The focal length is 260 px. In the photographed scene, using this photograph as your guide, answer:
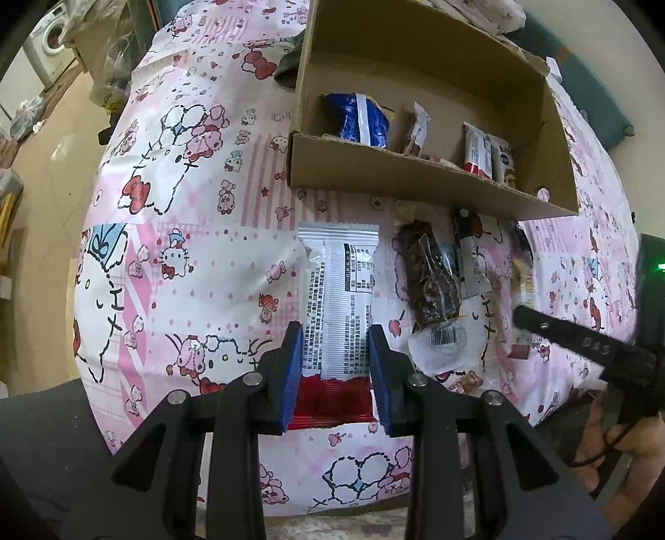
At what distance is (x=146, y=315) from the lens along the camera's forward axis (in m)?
0.154

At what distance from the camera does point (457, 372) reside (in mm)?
190

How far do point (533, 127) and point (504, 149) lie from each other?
0.176 feet

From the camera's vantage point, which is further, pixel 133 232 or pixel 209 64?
pixel 209 64

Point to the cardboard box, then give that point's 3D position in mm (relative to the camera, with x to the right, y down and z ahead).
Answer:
[420,183], at (62, -60, 170)

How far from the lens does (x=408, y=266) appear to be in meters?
0.208

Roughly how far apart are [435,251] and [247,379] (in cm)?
18.8

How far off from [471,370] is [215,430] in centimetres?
21.5

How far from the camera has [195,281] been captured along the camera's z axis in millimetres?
170

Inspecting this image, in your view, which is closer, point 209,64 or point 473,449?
point 473,449

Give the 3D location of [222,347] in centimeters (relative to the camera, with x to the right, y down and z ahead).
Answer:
(-7.8, 5.6, 16.1)

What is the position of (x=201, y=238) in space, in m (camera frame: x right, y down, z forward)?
(-0.102, -0.021, 0.177)

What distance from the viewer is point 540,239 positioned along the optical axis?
0.827ft

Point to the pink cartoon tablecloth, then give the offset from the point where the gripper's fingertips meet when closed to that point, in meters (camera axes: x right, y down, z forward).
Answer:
(200, 233), offset (-0.103, -0.060, 0.047)

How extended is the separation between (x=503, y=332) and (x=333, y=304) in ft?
0.664

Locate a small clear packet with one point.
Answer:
(416, 133)

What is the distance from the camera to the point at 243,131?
0.211 metres

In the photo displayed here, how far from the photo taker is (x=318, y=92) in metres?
0.213

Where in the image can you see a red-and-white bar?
(476,150)

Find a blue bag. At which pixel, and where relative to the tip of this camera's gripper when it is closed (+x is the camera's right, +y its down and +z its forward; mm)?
(360, 119), offset (21, -153, 51)

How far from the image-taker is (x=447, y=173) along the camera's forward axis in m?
0.141

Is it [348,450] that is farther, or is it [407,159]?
[348,450]
